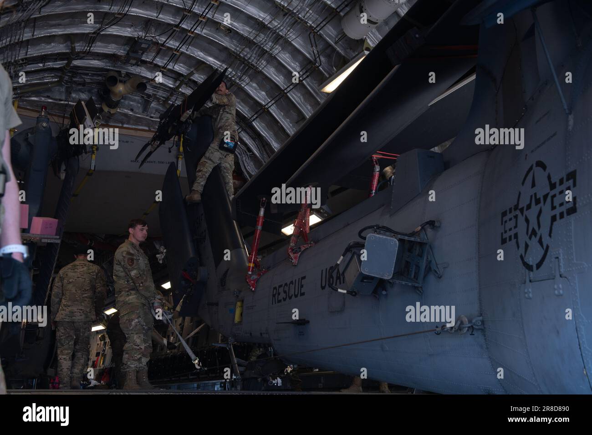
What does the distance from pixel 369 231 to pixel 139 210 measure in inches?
372

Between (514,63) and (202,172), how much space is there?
5358mm

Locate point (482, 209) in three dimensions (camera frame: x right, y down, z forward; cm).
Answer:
(111, -4, 327)

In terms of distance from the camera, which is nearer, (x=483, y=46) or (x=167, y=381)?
(x=483, y=46)

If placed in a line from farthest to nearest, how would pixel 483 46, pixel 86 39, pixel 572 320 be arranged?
pixel 86 39
pixel 483 46
pixel 572 320

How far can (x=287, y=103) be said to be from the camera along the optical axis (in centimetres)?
1066

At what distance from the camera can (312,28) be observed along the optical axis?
9273 mm

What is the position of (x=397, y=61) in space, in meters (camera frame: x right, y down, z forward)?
(0.76, -1.17, 4.14)

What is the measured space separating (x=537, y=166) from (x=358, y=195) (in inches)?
325

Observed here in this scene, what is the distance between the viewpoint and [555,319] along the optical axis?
2.50 meters

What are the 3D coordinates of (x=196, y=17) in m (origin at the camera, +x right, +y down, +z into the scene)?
(-1.70, -3.42, 9.45)

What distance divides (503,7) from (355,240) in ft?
7.73

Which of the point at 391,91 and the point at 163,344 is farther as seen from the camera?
the point at 163,344

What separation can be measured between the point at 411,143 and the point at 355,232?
168cm

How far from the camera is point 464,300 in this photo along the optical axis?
3.25 meters

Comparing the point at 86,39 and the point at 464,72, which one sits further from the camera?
the point at 86,39

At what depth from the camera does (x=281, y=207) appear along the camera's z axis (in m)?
6.53

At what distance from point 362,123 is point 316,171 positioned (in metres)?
0.81

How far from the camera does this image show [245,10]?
900 centimetres

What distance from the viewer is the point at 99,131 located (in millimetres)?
10773

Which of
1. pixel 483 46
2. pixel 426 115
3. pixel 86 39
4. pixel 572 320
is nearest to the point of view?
pixel 572 320

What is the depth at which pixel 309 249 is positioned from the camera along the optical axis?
5.73 meters
